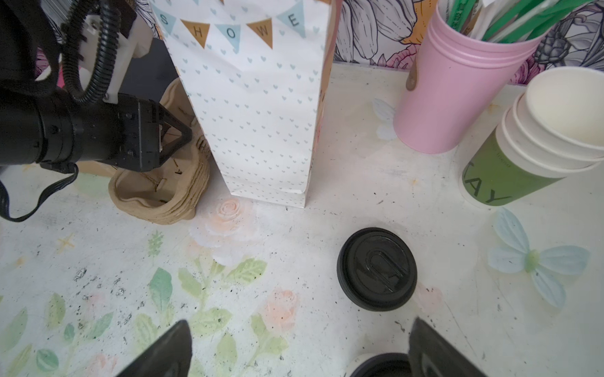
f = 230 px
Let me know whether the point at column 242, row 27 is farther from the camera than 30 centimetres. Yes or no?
No.
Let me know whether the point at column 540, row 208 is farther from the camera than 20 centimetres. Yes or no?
Yes.
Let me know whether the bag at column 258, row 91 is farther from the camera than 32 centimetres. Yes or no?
No.
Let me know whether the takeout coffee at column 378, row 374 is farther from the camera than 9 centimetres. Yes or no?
Yes.
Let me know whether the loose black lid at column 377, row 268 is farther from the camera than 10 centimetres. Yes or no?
Yes.
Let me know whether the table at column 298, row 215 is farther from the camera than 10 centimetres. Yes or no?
Yes.
